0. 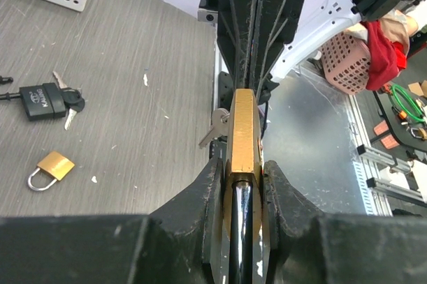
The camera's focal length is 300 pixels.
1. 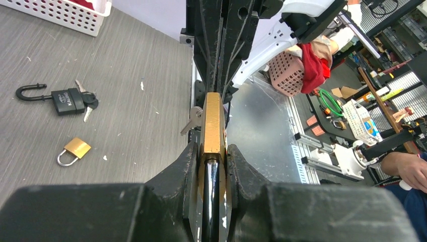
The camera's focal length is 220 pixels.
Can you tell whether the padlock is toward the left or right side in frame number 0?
left
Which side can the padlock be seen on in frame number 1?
left
